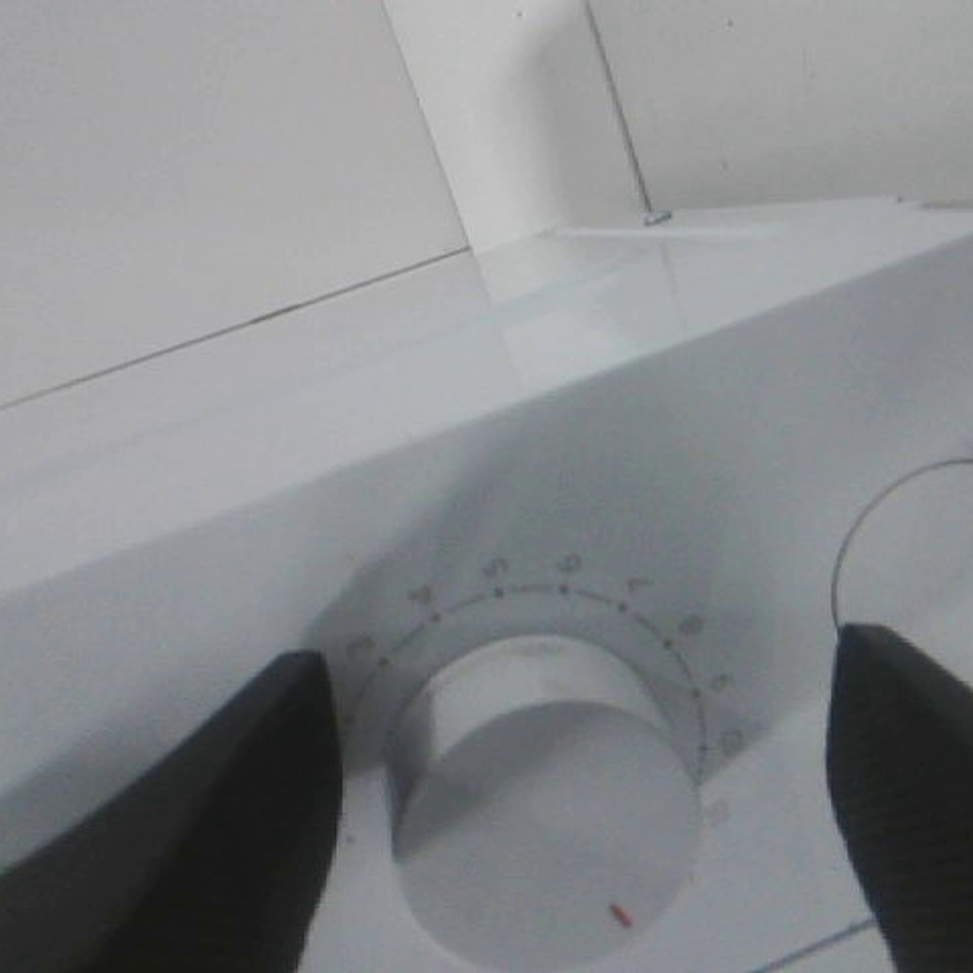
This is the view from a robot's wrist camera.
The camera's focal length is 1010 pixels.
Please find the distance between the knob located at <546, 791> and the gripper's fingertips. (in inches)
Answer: 0.4 inches
